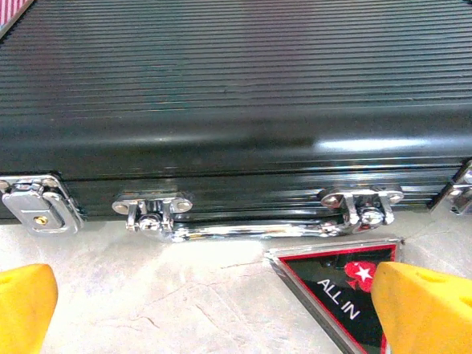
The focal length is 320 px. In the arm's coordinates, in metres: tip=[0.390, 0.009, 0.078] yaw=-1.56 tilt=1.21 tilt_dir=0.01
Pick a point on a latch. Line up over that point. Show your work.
Latch: pixel (36, 201)
Going straight down, the gripper lands at: (214, 337)
Error right in the image: about -0.075 m
Error up in the image: about 0.042 m
Image right, in the arm's axes = (cos(yaw), sin(yaw)) = (cos(-1.56), sin(-1.56)) = (0.011, -1.000)
Image up, in the arm's axes = (-sin(yaw), cos(yaw)) = (1.000, 0.011)
Move = error right * image right + error up * image up = -0.075 * (0.011, -1.000) + 0.042 * (1.000, 0.011) = (0.041, 0.075) m
Goal = tip + move = (0.390, 0.009) + (0.041, 0.075) = (0.431, 0.084) m
Length of the move = sqrt(0.041^2 + 0.075^2) = 0.085 m
Lined up before moving (within 0.02 m)? 0.085 >= 0.02, so no
